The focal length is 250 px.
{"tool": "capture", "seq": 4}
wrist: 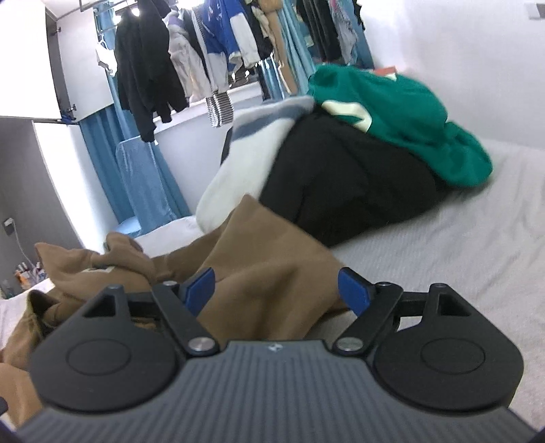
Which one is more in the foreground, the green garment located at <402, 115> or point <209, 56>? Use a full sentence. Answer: Of the green garment located at <402, 115> and point <209, 56>, the one in front from the camera's view is the green garment located at <402, 115>.
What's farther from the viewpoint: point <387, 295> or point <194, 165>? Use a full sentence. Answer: Looking at point <387, 295> and point <194, 165>, the one further back is point <194, 165>.
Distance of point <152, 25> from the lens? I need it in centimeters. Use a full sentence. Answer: Seen from the camera, point <152, 25> lies at a depth of 95.8 cm.
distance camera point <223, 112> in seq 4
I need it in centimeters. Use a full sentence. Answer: Point <223, 112> in seq 4 appears at a camera distance of 169.4 cm.
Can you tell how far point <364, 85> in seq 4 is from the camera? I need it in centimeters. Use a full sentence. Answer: The photo places point <364, 85> in seq 4 at a depth of 34.7 cm.
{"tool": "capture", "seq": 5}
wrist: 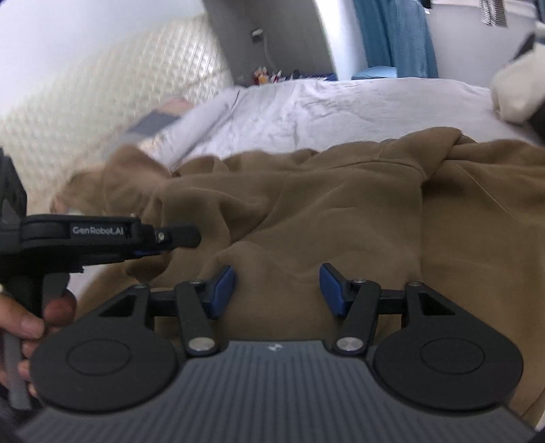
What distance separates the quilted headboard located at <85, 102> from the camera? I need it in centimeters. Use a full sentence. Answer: Relative to the camera, the quilted headboard located at <85, 102> sits at a depth of 70.2 cm.
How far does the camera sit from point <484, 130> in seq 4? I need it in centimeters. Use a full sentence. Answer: The camera sees point <484, 130> in seq 4 at a depth of 120.6 cm.
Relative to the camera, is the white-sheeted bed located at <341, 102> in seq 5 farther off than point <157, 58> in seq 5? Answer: No
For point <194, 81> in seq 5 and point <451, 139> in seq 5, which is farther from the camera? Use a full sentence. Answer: Ranking point <194, 81> in seq 5 and point <451, 139> in seq 5 by depth, the farther comes out as point <194, 81> in seq 5.
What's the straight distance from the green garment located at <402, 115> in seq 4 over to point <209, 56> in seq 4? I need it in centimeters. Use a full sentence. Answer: In the real scene, the green garment located at <402, 115> in seq 4 and point <209, 56> in seq 4 are separated by 149.3 cm, point to point.
